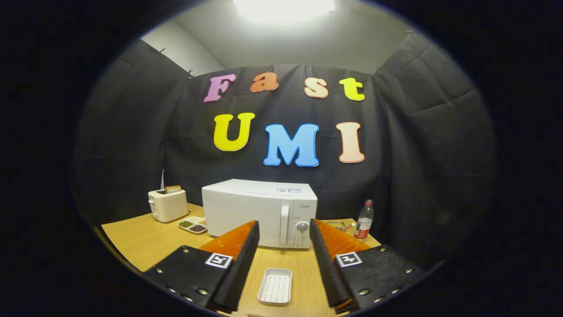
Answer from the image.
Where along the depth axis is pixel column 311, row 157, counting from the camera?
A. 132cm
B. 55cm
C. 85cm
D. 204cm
C
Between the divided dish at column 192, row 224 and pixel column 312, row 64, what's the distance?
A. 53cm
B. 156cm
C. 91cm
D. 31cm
B
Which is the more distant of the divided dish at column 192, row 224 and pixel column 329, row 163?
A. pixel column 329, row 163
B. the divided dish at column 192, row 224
A
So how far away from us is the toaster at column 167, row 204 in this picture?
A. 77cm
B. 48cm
B
